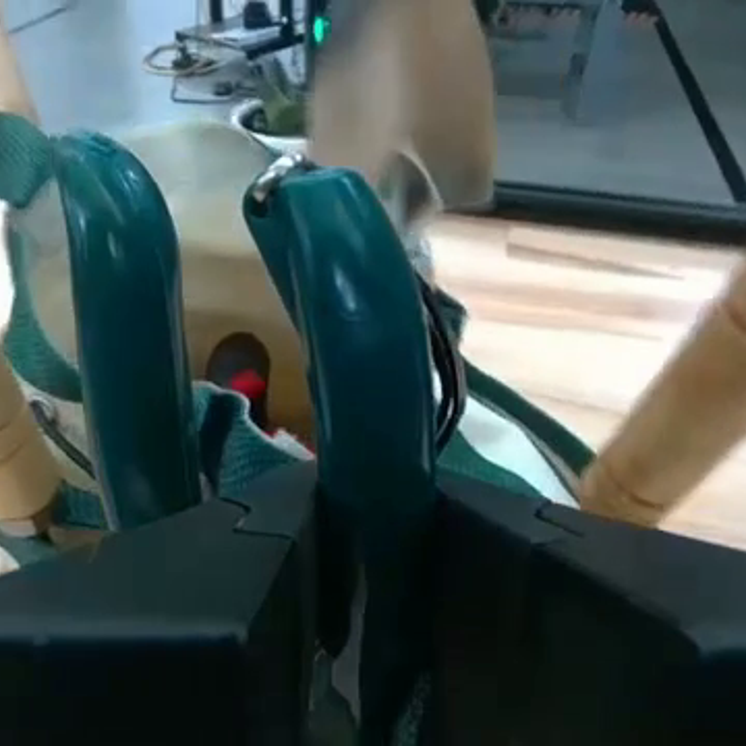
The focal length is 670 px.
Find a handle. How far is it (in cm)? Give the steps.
Location: (320, 224)
Edges: (312, 172), (424, 649)
Span in the image = √((424 - 312)² + (649 - 172)²) = 490 px
True span ≈ 6.2 cm
Distance from the camera = focal length × true span / span in the image = 670 × 6.2 / 490 = 8.5 cm
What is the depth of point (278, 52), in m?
3.192
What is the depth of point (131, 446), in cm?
9.4
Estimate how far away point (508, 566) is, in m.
0.065
